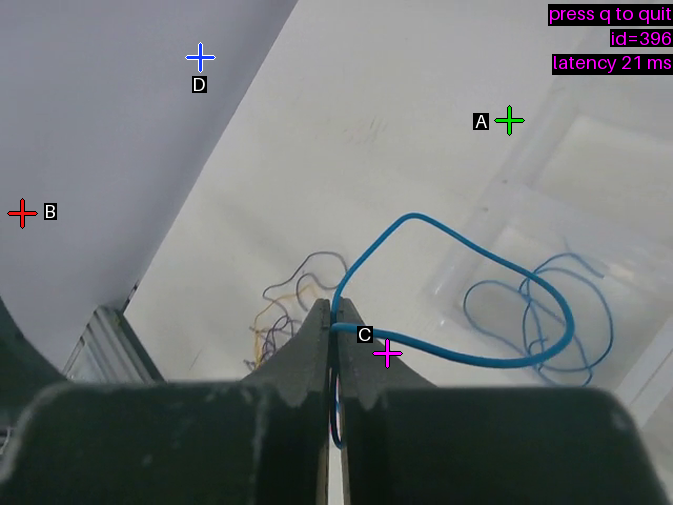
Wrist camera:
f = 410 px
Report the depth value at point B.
approximately 60.5cm
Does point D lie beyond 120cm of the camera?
no
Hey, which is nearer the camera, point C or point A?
point C
